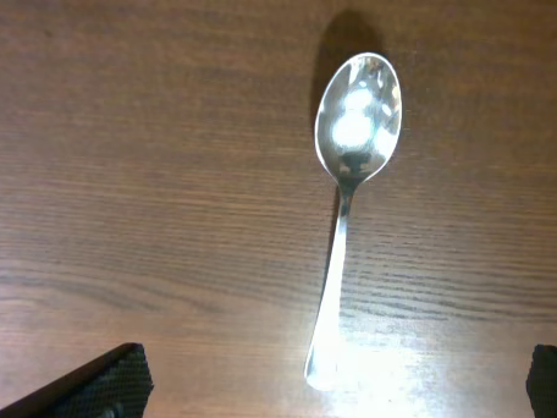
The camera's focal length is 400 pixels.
gripper advance to level with the spoon	11 centimetres
the spoon offset left or right	1 centimetre right
